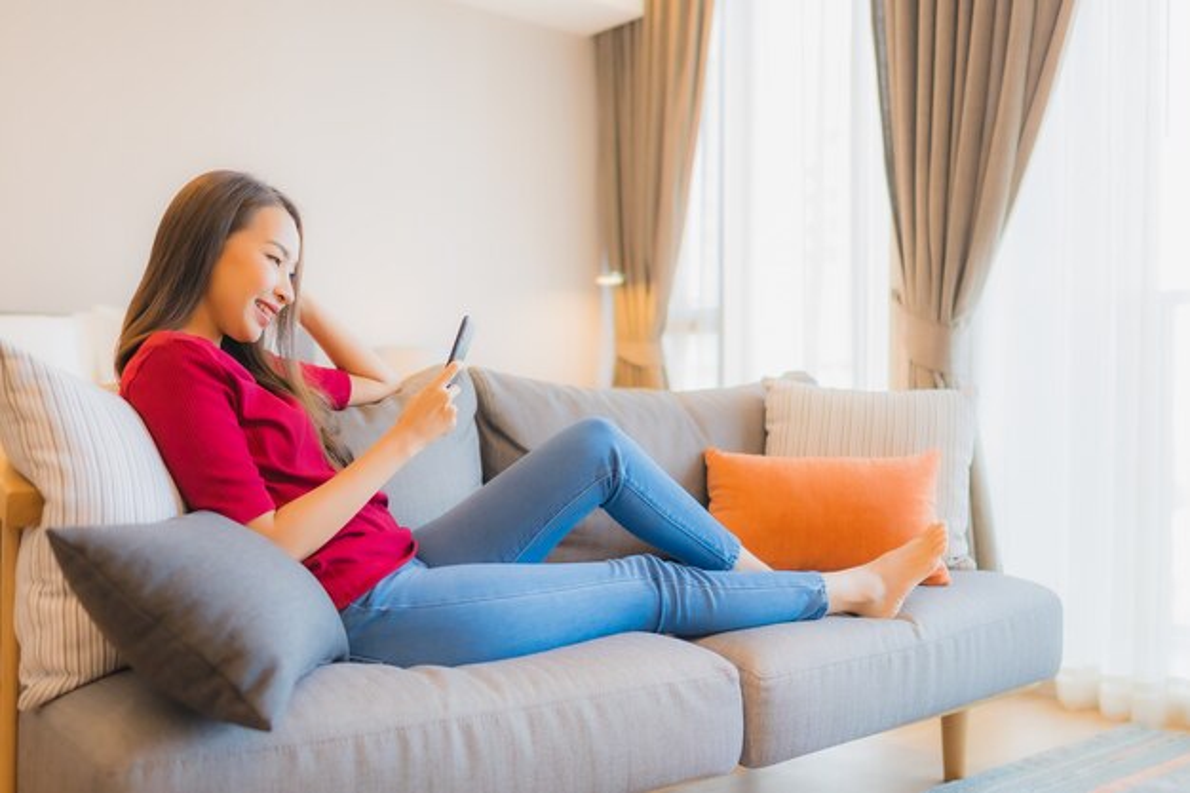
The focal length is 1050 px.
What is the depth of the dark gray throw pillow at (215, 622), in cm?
117.4
